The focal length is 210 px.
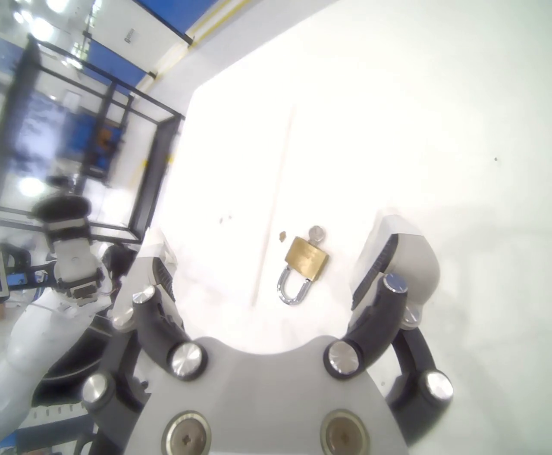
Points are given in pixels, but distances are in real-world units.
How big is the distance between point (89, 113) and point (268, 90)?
4.294 meters

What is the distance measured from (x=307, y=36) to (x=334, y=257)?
0.333 meters

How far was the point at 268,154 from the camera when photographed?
1.027 ft

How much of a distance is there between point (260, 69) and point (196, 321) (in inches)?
18.26

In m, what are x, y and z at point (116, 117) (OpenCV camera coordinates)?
(-2.911, -1.875, 3.747)

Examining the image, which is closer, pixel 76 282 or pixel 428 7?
pixel 428 7

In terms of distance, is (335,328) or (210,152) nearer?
(335,328)

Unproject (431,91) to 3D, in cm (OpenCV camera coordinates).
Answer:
(14.9, -11.8, 18.2)

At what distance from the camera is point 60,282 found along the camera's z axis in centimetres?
23.8

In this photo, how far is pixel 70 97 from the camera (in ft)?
9.672

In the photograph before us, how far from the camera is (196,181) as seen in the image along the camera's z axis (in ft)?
1.459

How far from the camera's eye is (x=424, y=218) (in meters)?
0.169

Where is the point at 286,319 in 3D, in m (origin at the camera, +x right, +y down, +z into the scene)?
(0.017, 0.117, 0.237)

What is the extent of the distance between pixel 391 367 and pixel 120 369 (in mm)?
192

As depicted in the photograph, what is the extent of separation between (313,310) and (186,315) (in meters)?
0.267

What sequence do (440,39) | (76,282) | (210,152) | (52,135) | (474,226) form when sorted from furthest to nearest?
(52,135)
(210,152)
(76,282)
(440,39)
(474,226)

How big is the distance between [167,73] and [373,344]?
4.085 m

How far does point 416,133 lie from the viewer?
7.29 inches

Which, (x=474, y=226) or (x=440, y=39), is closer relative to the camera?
(x=474, y=226)

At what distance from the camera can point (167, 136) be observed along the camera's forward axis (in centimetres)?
150.2

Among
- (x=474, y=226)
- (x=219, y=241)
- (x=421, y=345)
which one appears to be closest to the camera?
(x=421, y=345)

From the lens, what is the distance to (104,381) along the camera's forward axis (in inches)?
2.41

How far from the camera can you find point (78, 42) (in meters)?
2.663
